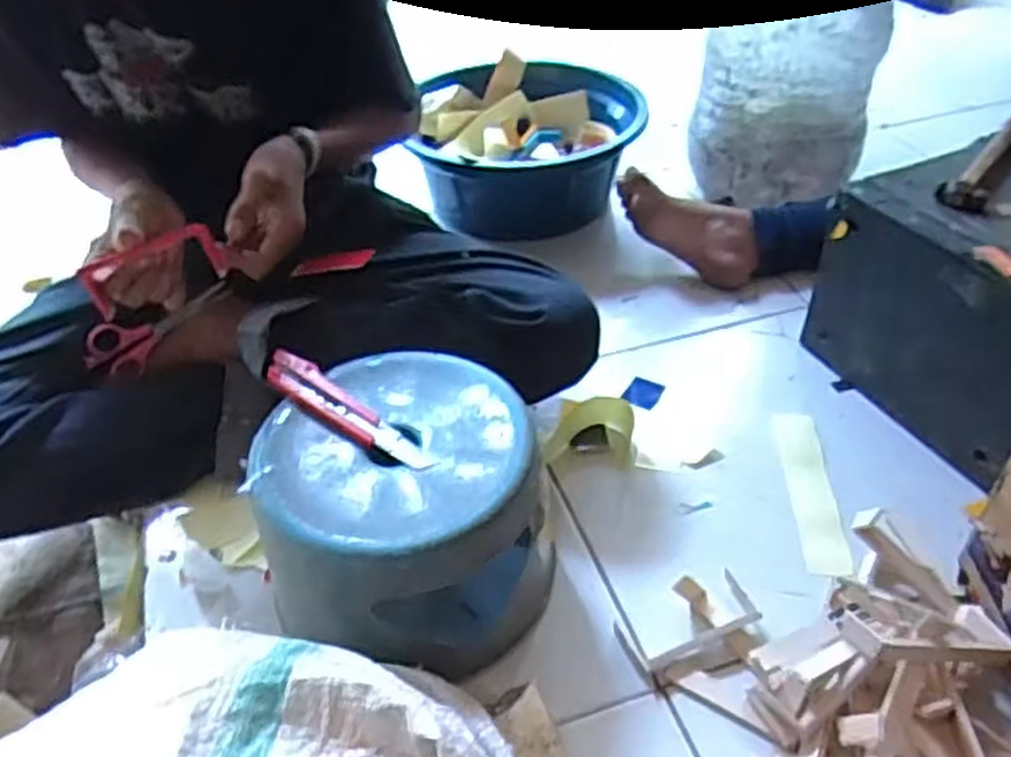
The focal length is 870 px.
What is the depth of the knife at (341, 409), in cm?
71.5
